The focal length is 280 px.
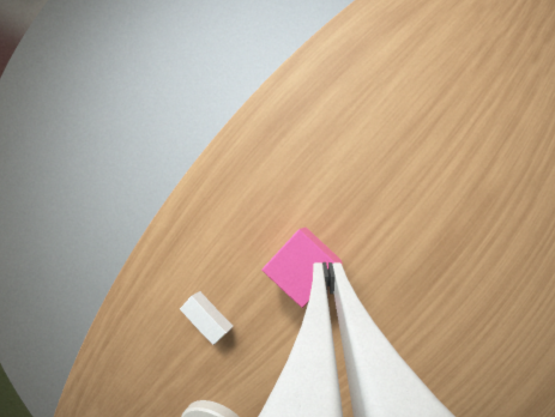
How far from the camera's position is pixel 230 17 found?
1318mm

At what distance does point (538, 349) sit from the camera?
0.637ft

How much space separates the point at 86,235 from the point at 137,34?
4.511ft

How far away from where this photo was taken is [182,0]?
141.3cm

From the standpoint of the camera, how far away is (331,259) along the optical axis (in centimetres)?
21.4

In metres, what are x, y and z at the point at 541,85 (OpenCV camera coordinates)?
(0.318, -0.156, 0.203)

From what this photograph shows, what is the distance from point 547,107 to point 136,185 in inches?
64.28

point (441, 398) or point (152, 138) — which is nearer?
point (441, 398)

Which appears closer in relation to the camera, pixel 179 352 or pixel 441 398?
pixel 441 398

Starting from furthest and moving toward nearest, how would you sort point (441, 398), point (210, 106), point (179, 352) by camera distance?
point (210, 106) > point (179, 352) > point (441, 398)

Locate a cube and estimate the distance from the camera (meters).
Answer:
(299, 265), 0.218 meters

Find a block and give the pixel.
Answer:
(205, 318)

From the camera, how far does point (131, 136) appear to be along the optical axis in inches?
56.18

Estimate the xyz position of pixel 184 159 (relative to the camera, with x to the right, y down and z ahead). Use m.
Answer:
(-0.474, -0.243, 1.332)

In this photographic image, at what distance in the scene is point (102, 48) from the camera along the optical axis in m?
1.566

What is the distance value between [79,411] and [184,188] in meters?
0.535

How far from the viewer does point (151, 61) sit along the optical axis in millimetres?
1427

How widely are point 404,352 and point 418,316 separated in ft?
0.140

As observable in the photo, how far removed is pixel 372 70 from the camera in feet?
0.834
